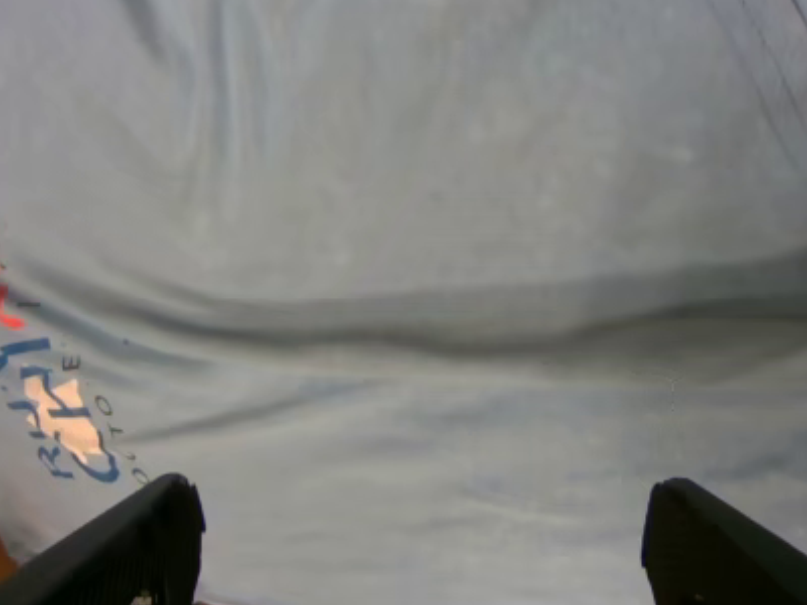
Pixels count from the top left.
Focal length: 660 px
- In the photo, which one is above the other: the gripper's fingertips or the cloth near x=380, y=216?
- the cloth near x=380, y=216
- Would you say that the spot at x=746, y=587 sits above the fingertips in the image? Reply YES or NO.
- NO
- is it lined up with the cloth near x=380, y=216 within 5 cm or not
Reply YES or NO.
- YES
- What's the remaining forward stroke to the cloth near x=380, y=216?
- approximately 15.9 cm
